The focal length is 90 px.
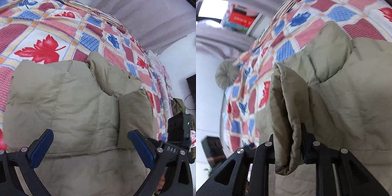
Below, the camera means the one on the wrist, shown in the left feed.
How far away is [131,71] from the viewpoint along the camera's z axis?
490 millimetres

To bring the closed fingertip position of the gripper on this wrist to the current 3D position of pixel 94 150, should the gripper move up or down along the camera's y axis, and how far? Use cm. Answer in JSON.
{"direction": "down", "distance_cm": 7.3}

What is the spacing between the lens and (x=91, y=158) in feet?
0.56

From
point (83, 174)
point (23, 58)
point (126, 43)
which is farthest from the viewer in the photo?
point (126, 43)

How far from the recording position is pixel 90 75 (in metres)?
0.24

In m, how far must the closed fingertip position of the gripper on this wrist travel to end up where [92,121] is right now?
0.07

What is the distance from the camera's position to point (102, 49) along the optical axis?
1.271 ft

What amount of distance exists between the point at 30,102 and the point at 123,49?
57.8cm

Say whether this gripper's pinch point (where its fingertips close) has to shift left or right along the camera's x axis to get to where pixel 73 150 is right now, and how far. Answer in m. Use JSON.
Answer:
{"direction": "left", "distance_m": 0.036}

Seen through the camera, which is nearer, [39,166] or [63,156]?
[39,166]

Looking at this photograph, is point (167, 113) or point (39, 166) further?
point (167, 113)

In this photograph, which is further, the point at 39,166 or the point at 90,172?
the point at 90,172

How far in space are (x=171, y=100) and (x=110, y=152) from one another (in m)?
0.89

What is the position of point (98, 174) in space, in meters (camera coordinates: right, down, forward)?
(0.004, 0.170, 0.155)

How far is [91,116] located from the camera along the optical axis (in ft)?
0.65

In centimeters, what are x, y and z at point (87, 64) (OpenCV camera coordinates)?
(-3.1, -10.2, 26.7)

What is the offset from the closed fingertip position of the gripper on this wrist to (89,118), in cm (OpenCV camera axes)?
(-1.0, 0.0, 6.3)

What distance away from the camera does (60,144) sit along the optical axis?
13.8 centimetres

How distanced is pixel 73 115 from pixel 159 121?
55.5 centimetres

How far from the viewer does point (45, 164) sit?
0.362 ft

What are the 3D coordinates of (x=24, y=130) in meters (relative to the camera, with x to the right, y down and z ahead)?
(-0.121, 0.051, 0.111)

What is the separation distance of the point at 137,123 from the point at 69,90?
0.17m

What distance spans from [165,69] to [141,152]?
1272 millimetres

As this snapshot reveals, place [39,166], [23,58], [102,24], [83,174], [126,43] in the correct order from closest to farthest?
[39,166] → [83,174] → [23,58] → [102,24] → [126,43]

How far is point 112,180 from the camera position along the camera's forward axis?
6.47 inches

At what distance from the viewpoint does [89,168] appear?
15.4 cm

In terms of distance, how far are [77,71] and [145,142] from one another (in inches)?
8.16
